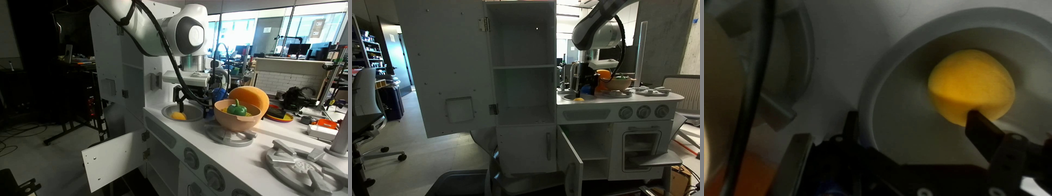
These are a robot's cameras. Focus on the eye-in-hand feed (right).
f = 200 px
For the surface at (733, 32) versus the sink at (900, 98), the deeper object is the sink at (900, 98).
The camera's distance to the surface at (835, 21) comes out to 12.8 cm.
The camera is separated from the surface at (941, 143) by 17.3 cm.
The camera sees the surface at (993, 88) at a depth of 13.7 cm.
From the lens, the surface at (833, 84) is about 14.8 cm away.
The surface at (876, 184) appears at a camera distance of 8.6 cm.
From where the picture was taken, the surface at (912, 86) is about 15.1 cm away.
